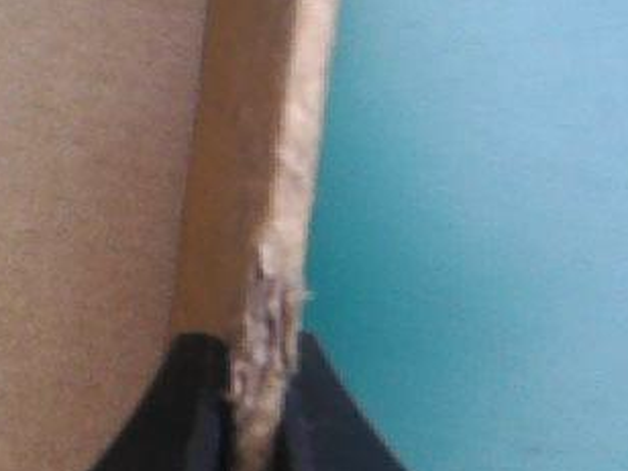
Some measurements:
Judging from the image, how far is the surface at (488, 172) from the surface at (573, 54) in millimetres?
30 millimeters

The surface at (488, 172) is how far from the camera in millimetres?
214 millimeters

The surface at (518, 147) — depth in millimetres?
213 millimeters

